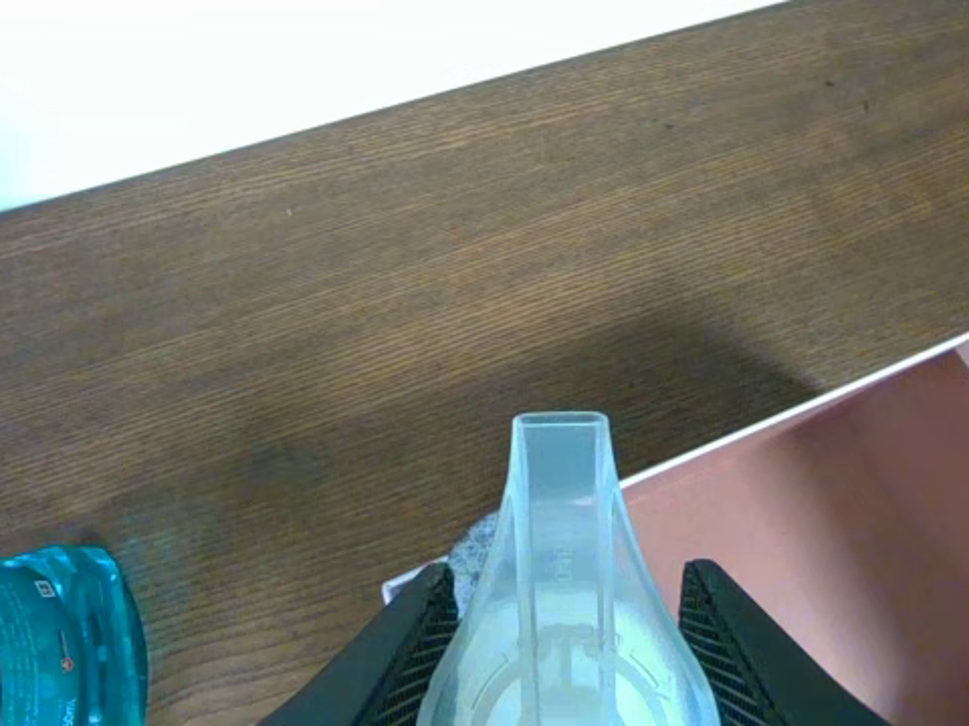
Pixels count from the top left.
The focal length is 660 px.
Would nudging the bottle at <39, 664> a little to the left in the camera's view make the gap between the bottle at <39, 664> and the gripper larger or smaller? larger
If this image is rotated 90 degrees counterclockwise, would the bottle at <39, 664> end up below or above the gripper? below
